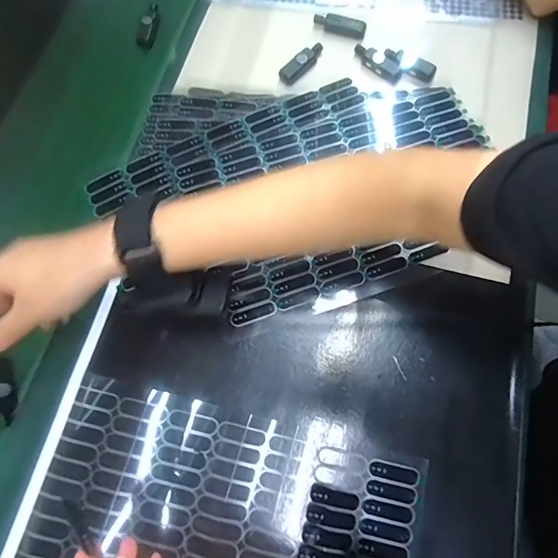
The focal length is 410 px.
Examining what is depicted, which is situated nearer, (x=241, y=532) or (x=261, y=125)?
(x=241, y=532)

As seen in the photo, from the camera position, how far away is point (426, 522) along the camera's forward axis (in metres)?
0.314

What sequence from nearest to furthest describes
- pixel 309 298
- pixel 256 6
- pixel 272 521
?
pixel 272 521
pixel 309 298
pixel 256 6

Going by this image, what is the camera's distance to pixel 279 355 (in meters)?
0.359

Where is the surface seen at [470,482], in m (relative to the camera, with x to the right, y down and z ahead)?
(0.149, 0.157, 0.314)

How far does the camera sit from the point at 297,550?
31.6 cm

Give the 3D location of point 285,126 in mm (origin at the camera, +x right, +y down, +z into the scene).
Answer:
(8, -154, 411)

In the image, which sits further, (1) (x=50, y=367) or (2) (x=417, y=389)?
(1) (x=50, y=367)

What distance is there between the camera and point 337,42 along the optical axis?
0.450m

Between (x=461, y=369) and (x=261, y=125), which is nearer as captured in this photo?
(x=461, y=369)

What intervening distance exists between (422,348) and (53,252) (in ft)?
0.933

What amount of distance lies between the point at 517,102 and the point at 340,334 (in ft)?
1.057

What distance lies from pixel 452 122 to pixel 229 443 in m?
0.360

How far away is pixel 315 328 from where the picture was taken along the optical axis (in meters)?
0.363

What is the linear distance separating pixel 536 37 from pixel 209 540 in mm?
574

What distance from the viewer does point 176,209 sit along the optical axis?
270 mm

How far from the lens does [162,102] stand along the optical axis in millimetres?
442

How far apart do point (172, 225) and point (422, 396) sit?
0.236 m

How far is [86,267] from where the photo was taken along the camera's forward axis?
269 millimetres

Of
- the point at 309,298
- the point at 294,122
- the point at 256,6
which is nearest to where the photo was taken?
the point at 309,298

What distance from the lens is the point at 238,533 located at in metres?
0.322

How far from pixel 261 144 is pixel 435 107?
0.181 metres

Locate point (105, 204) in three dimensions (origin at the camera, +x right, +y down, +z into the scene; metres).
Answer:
(-0.161, -0.072, 0.409)
